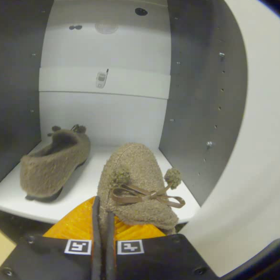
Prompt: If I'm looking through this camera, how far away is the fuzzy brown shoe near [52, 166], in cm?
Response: It's about 17.3 cm away.

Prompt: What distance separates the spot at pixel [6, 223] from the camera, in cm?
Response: Looks like 17.3 cm.

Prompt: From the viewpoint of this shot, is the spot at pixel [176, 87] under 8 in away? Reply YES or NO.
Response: NO.

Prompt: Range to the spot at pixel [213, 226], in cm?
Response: The spot at pixel [213, 226] sits about 16.7 cm away.

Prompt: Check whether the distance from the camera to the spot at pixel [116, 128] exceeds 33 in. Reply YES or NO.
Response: NO.

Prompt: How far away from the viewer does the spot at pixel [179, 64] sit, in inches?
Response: It's roughly 12.6 in from the lens.

